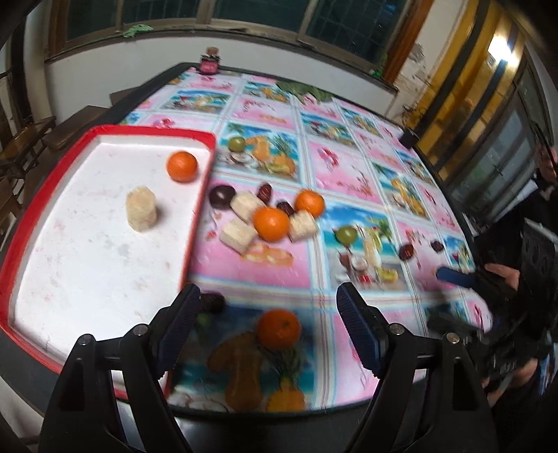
Find the depth of the point at <226, 173>. -> Approx. 26.6 centimetres
How far does the camera sit from the point at <302, 122>? -> Approx. 41.6 centimetres
Camera-wise, the point at <112, 315> or the point at <138, 151>, which is closer? -> The point at <112, 315>
Let me know the depth of the point at <112, 135>. -> Approx. 23.7 centimetres
What is the depth value of the point at <349, 404>? -> Approx. 13.6 centimetres
What is the depth value of the point at <385, 341>? -> Approx. 6.2 centimetres
What's the 3D distance the point at <112, 135> to the point at <302, 122>? -> Approx. 36.6 centimetres
